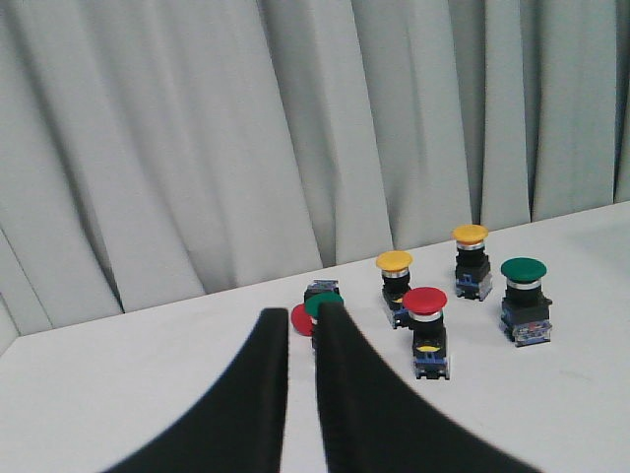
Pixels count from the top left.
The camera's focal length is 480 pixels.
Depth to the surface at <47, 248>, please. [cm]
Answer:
around 61.9 cm
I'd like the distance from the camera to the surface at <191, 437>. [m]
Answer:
around 0.065 m
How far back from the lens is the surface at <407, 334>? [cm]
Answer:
around 50.4 cm
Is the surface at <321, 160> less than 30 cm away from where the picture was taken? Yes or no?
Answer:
no
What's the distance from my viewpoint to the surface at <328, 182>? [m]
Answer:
around 0.649 m
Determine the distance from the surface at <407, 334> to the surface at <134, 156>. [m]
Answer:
around 0.379 m
